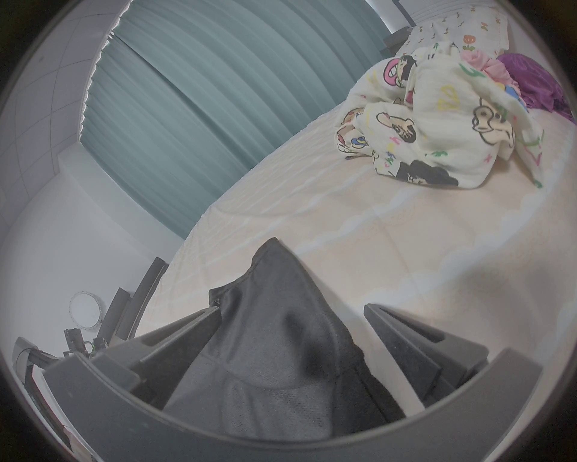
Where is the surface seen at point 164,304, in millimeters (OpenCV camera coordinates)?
(-416, 247, 410)

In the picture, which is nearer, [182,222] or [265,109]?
[265,109]

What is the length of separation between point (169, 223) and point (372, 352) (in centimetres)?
261.9

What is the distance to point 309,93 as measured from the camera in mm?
922

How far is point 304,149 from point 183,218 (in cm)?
208.3

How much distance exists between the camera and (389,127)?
115 millimetres

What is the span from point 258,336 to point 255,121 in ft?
4.570

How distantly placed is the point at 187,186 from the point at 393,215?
6.449ft

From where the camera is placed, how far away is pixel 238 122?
109.3 cm

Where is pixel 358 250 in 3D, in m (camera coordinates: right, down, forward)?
(0.058, 0.015, 0.121)

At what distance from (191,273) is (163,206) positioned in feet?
6.586

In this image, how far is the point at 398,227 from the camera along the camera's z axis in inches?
4.22

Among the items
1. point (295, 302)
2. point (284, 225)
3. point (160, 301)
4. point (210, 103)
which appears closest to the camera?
point (295, 302)

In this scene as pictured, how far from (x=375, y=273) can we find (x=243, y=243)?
0.232 m

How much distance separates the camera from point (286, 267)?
0.510ft

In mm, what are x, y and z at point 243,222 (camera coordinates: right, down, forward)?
(-104, -20, 356)

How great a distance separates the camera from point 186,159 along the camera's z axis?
1328 millimetres

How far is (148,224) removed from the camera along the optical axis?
182.8 cm

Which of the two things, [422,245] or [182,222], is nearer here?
[422,245]

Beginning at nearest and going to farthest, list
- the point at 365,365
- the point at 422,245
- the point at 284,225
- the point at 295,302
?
1. the point at 365,365
2. the point at 422,245
3. the point at 295,302
4. the point at 284,225

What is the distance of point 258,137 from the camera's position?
117.3cm

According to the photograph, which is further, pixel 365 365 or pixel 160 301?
pixel 160 301

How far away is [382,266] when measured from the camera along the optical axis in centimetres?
9.9
